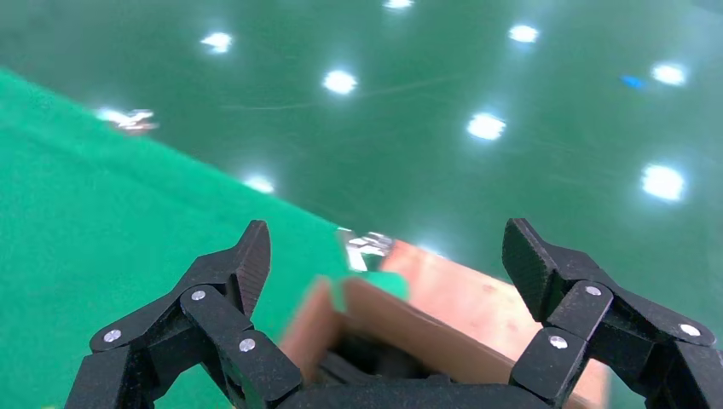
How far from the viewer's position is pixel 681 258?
0.494m

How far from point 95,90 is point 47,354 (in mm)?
439

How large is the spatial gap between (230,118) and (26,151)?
329 mm

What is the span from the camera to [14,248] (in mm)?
525

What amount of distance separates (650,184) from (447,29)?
43.2 cm

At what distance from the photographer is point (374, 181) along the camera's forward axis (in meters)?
0.556

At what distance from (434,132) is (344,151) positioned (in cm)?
14.6

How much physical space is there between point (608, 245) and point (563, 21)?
1.499ft

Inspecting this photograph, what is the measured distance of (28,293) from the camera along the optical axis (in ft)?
1.614

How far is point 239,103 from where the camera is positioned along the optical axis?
24.65 inches

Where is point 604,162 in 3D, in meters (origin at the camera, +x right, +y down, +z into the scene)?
(0.366, -0.071, 0.562)

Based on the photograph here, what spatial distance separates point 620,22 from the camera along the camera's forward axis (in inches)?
27.51

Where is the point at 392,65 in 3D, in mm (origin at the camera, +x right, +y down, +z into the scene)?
(51, -255, 660)

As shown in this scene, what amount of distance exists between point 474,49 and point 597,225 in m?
0.371

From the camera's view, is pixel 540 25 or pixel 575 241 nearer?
pixel 575 241

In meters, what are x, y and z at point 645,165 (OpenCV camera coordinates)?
(0.428, -0.065, 0.559)

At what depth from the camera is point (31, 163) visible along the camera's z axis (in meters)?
0.586

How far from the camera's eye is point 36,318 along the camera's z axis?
0.476 metres

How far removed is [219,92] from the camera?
638mm

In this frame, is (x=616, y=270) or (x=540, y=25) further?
(x=540, y=25)
